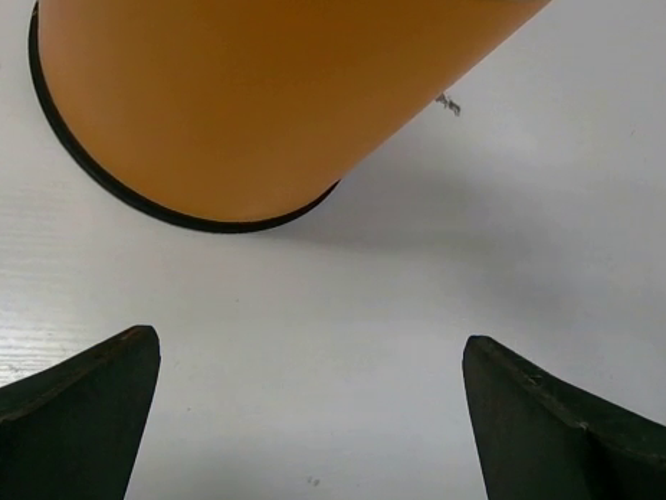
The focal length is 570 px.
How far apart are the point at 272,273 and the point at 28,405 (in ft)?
0.964

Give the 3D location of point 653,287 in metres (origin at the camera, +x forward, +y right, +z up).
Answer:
(0.571, 0.327, -0.038)

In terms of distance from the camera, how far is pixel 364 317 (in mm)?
405

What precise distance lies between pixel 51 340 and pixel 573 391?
292 millimetres

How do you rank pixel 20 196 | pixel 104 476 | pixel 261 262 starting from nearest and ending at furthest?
pixel 104 476, pixel 20 196, pixel 261 262

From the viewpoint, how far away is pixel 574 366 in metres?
0.489

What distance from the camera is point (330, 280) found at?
401 mm

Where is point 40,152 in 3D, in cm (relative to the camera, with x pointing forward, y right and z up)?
(33.6, -17.3, 5.8)

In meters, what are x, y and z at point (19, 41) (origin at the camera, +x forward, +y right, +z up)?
(0.348, -0.191, 0.127)

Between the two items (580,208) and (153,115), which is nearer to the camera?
(153,115)

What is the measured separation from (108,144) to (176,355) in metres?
0.127

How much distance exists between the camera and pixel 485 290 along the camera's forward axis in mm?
466

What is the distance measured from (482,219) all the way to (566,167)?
0.135m

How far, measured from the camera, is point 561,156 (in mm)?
559

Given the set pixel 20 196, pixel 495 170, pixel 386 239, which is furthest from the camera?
pixel 495 170

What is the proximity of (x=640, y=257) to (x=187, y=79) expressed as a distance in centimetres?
50.9

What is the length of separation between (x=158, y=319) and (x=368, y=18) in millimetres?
224

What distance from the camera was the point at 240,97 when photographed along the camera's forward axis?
240 millimetres

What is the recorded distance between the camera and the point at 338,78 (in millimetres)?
224

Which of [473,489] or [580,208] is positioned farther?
[580,208]

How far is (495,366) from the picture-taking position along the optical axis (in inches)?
4.70

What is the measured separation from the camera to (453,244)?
462 mm

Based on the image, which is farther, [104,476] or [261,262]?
[261,262]
